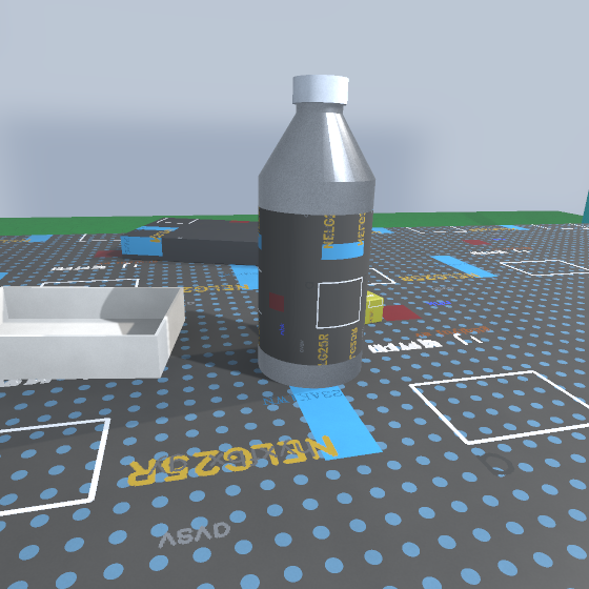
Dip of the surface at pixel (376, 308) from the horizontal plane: 90°
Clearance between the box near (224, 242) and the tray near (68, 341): 176 millimetres
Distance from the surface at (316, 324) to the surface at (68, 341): 143 millimetres
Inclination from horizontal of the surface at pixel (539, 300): 0°
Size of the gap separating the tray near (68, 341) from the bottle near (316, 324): 59 millimetres
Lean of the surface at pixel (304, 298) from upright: 0°
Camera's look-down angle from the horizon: 18°
